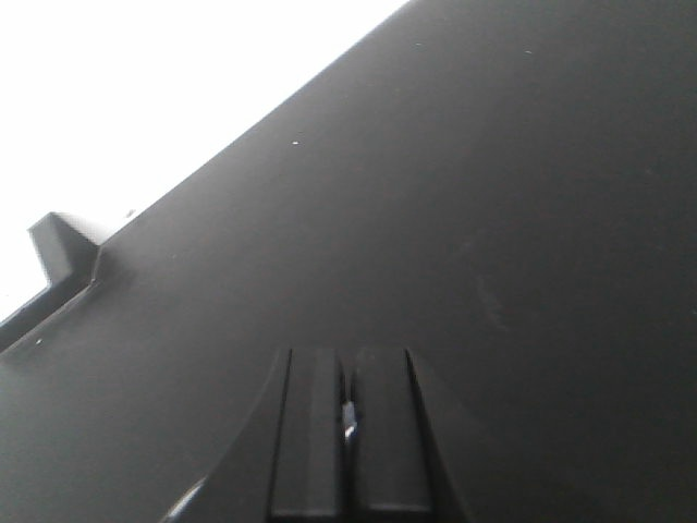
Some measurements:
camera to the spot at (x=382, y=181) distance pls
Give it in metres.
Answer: 0.396 metres
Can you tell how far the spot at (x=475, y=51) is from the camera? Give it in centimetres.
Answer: 44.2 centimetres
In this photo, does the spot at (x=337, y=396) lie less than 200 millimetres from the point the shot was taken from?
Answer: yes
